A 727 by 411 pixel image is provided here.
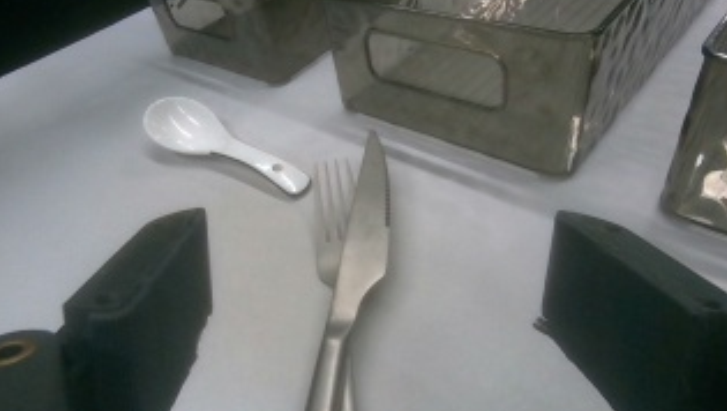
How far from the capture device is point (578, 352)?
9.2cm

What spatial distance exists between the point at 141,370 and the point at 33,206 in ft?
0.968

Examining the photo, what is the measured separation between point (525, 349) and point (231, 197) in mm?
172

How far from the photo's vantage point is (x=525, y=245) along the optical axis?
22.7 cm

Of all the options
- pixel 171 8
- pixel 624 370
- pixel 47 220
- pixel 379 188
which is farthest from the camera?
pixel 171 8

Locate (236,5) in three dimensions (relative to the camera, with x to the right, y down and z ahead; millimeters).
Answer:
(-86, -135, 333)

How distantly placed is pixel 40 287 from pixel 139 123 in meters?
0.149

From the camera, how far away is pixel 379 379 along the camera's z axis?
19.0 centimetres

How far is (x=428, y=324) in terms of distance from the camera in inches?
8.07

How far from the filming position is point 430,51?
25.7 cm

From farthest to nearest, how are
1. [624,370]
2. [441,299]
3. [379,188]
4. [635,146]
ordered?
[635,146]
[379,188]
[441,299]
[624,370]

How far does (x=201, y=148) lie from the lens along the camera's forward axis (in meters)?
0.310

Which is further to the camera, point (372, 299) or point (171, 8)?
point (171, 8)

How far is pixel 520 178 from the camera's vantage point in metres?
0.260

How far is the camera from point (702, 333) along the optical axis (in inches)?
2.64

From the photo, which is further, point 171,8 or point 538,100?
point 171,8

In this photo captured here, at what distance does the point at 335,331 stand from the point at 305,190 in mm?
104

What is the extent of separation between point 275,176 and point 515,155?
127mm

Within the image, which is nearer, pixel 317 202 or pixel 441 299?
pixel 441 299

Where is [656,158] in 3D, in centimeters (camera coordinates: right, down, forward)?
(14.5, -2.3, 25.7)

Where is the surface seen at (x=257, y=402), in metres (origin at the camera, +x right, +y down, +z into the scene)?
(-0.041, 0.075, 0.189)

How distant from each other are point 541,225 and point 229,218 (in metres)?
0.157

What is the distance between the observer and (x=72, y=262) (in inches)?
10.21
